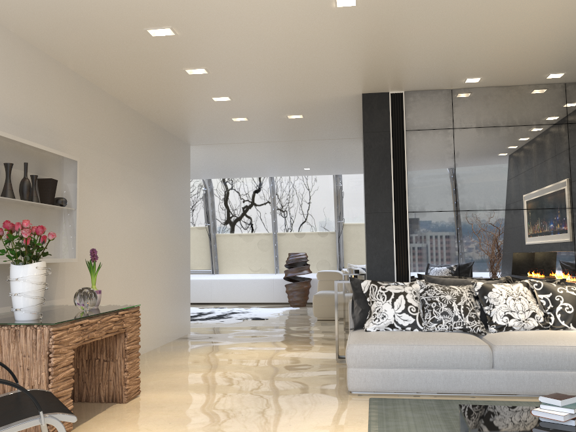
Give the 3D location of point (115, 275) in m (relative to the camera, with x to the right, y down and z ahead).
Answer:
(-1.86, 0.64, 6.24)

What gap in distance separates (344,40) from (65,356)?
318 cm

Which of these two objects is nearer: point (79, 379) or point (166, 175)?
point (79, 379)

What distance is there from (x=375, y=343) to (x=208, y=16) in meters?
2.89

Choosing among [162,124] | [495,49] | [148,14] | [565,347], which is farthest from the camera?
[162,124]

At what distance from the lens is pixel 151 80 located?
573 cm

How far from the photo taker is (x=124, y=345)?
4625 millimetres

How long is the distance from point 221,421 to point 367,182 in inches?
123

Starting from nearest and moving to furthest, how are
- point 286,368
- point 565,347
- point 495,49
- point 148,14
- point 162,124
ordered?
point 148,14 < point 565,347 < point 495,49 < point 286,368 < point 162,124

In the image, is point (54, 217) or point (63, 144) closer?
point (54, 217)

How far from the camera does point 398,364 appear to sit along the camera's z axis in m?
4.74

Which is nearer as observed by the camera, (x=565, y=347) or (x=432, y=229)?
(x=565, y=347)

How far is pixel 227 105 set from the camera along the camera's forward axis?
6.72m

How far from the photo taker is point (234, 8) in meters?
4.11

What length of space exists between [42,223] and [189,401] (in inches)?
71.6

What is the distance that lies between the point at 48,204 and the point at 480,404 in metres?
3.69

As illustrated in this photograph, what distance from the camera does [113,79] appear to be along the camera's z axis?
18.7ft

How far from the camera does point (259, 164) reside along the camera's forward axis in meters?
11.0

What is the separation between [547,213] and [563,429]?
3294mm

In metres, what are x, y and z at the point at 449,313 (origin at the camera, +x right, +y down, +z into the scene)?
(1.44, 0.86, 5.20)

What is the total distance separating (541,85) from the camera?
609 centimetres

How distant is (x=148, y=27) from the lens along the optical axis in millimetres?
4410

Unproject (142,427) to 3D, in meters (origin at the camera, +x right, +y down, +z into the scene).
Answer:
(-0.98, 1.43, 3.94)
